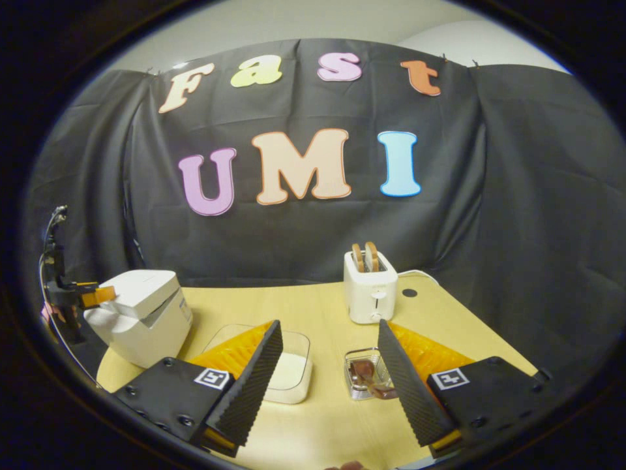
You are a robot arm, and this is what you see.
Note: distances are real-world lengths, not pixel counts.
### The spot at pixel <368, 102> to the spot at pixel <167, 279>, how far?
It's about 984 mm.

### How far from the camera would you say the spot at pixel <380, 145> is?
Close to 729 mm.

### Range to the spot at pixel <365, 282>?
Estimated at 476 mm.

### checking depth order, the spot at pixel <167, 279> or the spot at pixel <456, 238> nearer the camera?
It's the spot at pixel <167, 279>.

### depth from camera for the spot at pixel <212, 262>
825 mm or so.

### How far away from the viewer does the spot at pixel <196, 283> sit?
Maybe 841 mm.

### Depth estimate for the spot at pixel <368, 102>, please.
It's 676 mm away.

